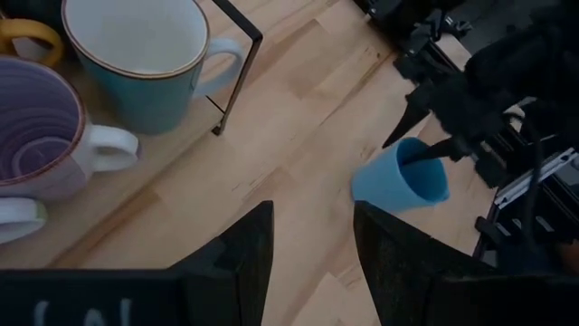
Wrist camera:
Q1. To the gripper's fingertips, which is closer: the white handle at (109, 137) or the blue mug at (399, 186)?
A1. white handle

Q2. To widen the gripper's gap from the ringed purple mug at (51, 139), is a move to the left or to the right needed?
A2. right

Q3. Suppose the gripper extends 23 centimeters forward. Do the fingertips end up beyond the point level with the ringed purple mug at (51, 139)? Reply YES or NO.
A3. YES

